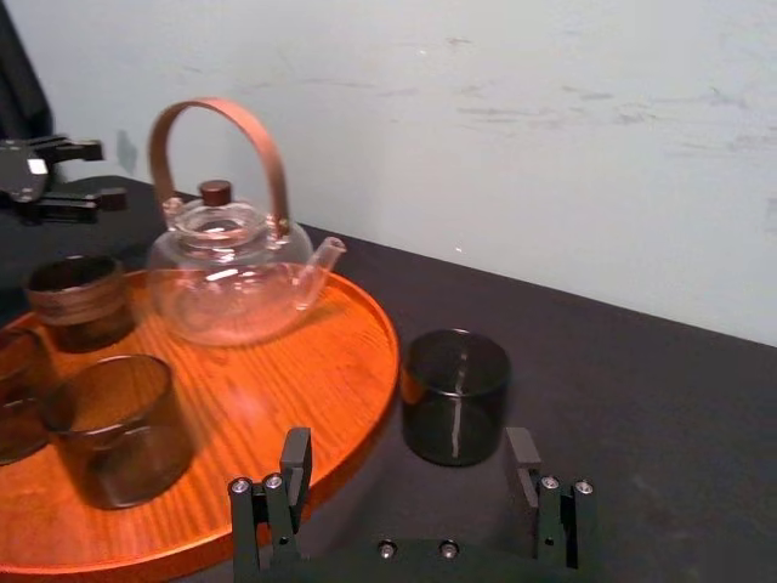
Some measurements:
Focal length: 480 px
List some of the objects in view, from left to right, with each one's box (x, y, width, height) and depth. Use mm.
- round wooden tray: [0, 272, 398, 309]; 360 mm
- dark glass cup: [25, 256, 110, 96]; 368 mm
- dark glass cup: [40, 355, 153, 154]; 236 mm
- clear glass teapot: [147, 98, 198, 248]; 365 mm
- dark glass cup: [401, 329, 110, 137]; 333 mm

